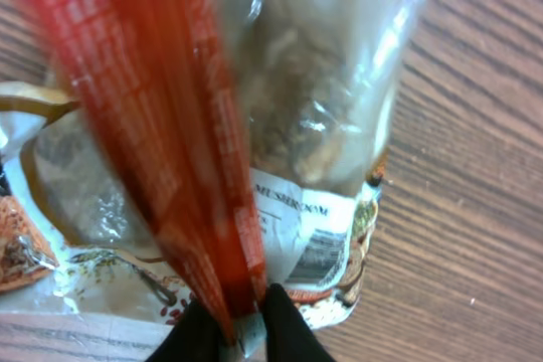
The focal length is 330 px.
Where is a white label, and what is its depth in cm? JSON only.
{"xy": [306, 216], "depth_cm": 8.1}
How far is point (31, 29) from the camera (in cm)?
9.6
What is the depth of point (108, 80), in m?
0.076
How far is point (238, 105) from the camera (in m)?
0.077
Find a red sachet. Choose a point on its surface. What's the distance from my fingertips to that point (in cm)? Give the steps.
Where the fingertips would meet: pixel (245, 299), depth ~ 9.5 cm
Red sachet: pixel (139, 48), depth ~ 7.5 cm
Forward = object depth - fingertip depth = 7.5 - 9.5 = -2.0 cm
Right of the fingertips ~ -2.5 cm
Down from the fingertips ~ -6.5 cm
Distance = sqrt(forward**2 + right**2 + down**2) = sqrt((-2.0)**2 + (-2.5)**2 + (-6.5)**2) = 7.2 cm
